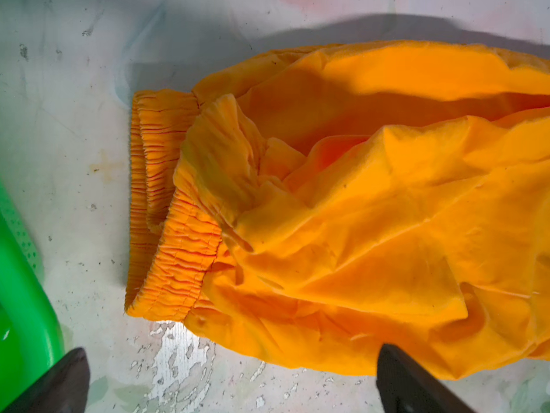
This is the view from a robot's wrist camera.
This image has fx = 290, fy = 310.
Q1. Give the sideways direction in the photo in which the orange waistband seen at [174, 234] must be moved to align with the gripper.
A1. right

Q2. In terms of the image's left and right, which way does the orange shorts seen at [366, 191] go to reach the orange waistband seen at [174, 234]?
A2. left

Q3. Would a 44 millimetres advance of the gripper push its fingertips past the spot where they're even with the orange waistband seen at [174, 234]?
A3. no

